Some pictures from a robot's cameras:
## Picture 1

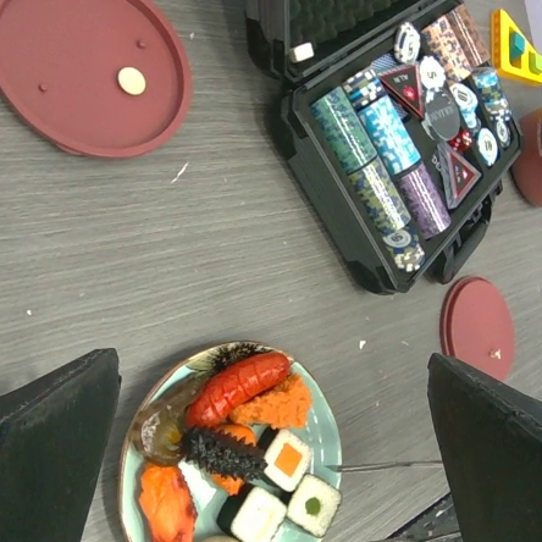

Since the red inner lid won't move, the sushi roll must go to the left in the image to meet it.
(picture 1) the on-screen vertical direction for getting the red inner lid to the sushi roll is down
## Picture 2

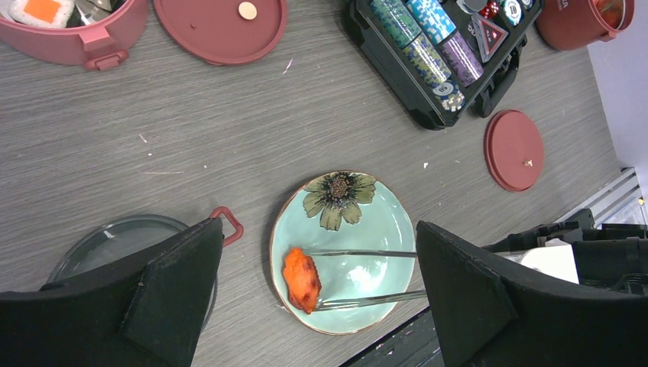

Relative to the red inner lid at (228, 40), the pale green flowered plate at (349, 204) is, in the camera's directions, 14.2 cm right, 19.0 cm down and 4.8 cm forward.
